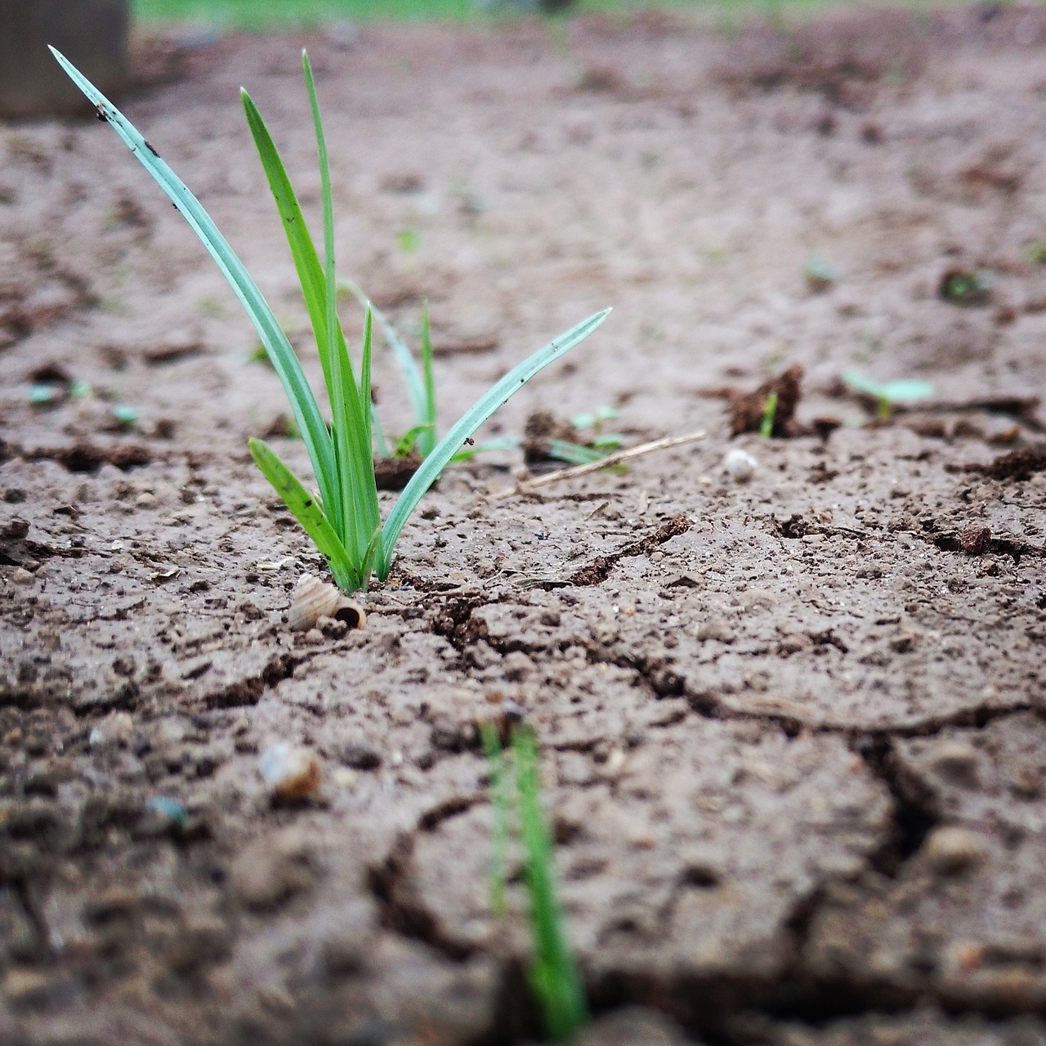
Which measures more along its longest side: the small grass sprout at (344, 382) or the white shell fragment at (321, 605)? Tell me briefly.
The small grass sprout, by longest dimension.
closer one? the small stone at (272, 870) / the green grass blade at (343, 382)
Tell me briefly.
It looks like the small stone is nearer.
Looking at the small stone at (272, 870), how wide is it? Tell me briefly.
It's about 0.8 cm across.
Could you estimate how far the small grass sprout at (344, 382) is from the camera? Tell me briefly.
Its depth is about 17.8 cm.
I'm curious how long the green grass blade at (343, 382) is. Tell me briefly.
About 8.0 cm.
